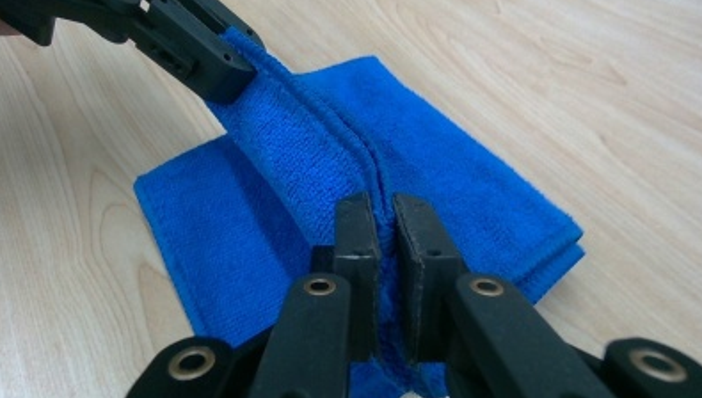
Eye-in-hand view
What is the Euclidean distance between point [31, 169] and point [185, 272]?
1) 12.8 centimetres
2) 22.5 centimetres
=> 1
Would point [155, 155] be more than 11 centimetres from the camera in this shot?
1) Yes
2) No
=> 1
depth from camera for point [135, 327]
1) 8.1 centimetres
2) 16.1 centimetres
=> 2
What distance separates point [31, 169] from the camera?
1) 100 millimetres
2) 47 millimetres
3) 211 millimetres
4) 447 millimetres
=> 3
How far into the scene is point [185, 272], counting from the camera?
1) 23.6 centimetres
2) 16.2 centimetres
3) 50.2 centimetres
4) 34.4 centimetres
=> 2
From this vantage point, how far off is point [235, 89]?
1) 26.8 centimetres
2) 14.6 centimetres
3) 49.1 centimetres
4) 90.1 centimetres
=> 2
